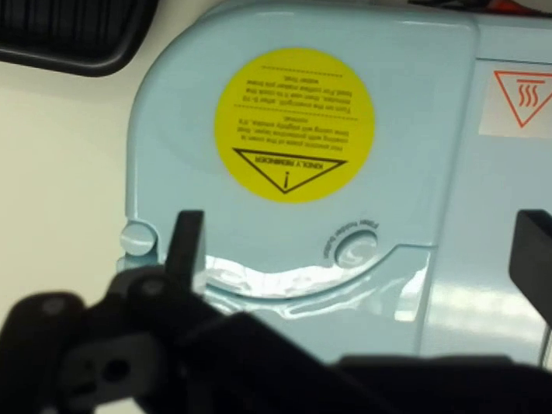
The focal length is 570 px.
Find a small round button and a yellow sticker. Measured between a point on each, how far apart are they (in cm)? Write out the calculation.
Small round button: pixel (359, 251), depth ≈ 24.8 cm
Yellow sticker: pixel (293, 123), depth ≈ 23.2 cm
Offset across the image ≈ 6.2 cm
Depth offset = 24.8 − 23.2 = 1.6 cm
Distance = √(offset across the image² + depth offset²) = √(6.2² + 1.6²) = 6.4 cm
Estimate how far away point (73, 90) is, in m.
0.44
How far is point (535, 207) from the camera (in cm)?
24.6
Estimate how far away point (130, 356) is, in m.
0.12
